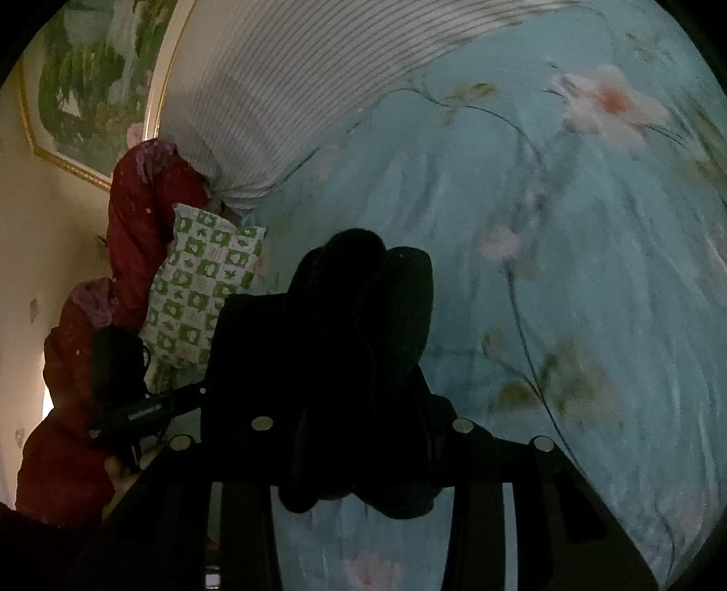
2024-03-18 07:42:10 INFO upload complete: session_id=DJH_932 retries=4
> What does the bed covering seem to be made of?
It seems to be made of fabric.
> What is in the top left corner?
A framed picture
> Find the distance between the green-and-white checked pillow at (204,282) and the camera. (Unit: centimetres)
49.6 centimetres
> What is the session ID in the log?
DJH_932
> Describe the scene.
A gripper holds or hovers over a dark, soft-looking item above a light blue bedspread with a floral pattern. A person in dark red clothing is at the left, near a green and white checked item. A framed picture hangs on the wall behind, and the room is dimly lit.
